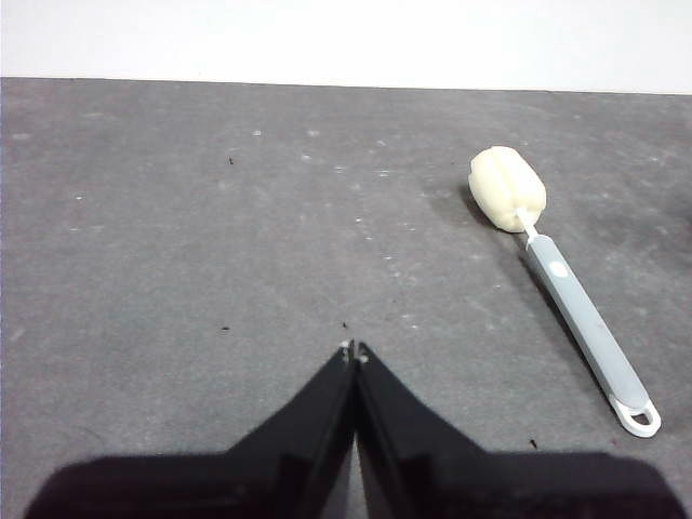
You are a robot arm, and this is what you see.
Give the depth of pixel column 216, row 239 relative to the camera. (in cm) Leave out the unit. 38.0
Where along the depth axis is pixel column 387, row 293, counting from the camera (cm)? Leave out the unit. 34.2
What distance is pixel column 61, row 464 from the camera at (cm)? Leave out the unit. 22.2
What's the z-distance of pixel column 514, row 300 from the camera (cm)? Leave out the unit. 34.8
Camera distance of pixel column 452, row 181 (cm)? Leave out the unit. 50.9
